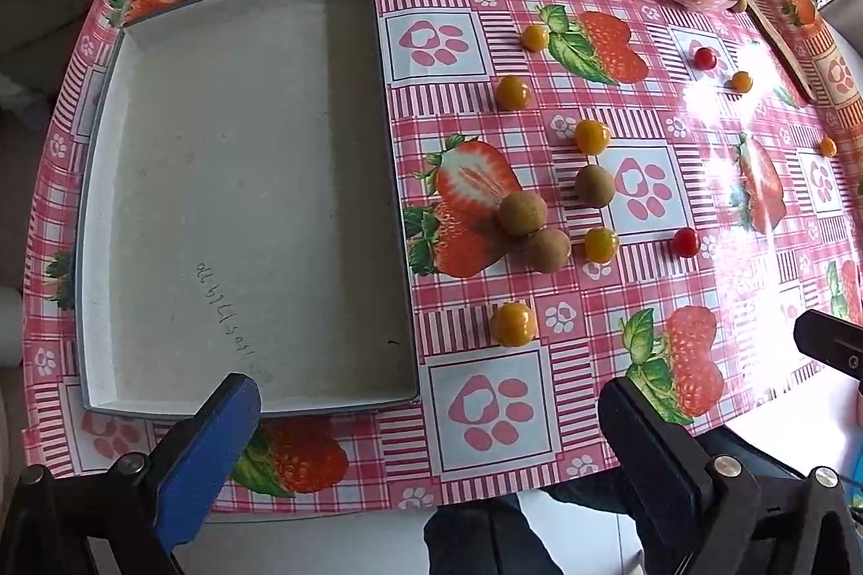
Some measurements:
distance from the white tray at pixel (241, 206) to the yellow fruit at pixel (512, 320) is roughly 171 mm
The width across the yellow fruit at pixel (512, 320) works out to 24 mm.
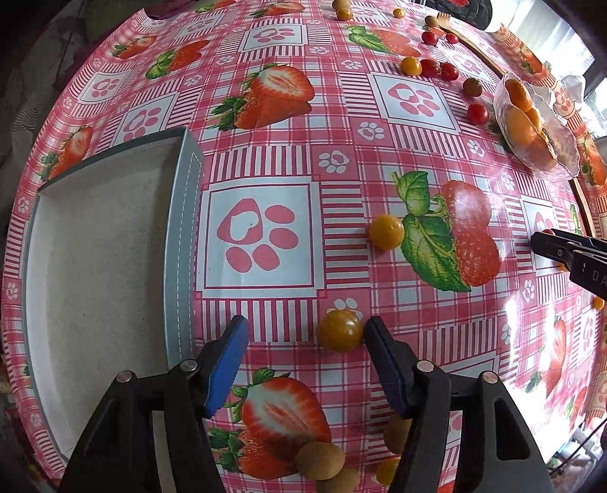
distance from the orange fruit at pixel (386, 231) to the red tomato at pixel (477, 112) is roughly 161 mm
The width across the orange fruit at pixel (386, 231) works out to 19 mm.
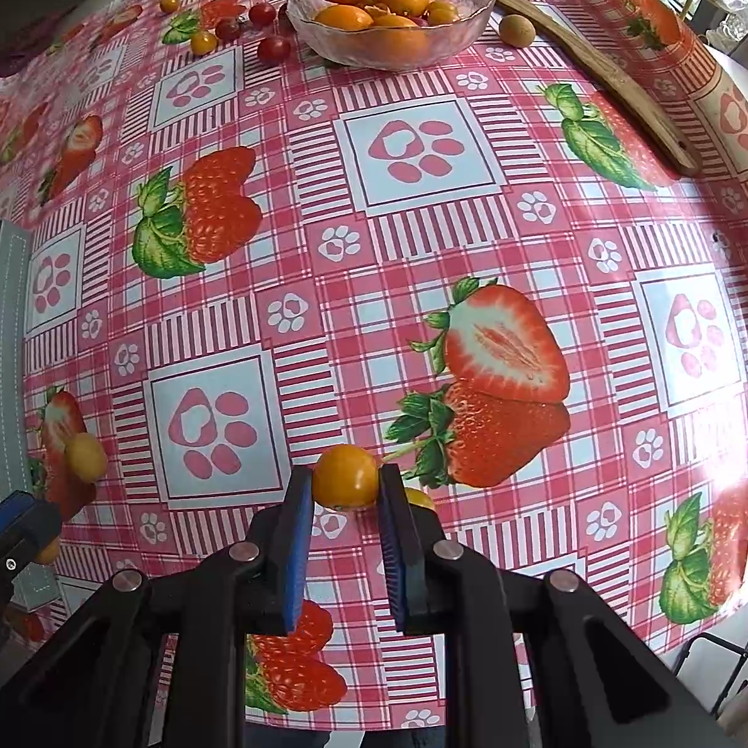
distance from the yellow cherry tomato at pixel (346, 480) to the red fruit at pixel (301, 684) is roughly 140 mm
The width across the yellow cherry tomato at pixel (346, 480) works out to 19 mm.
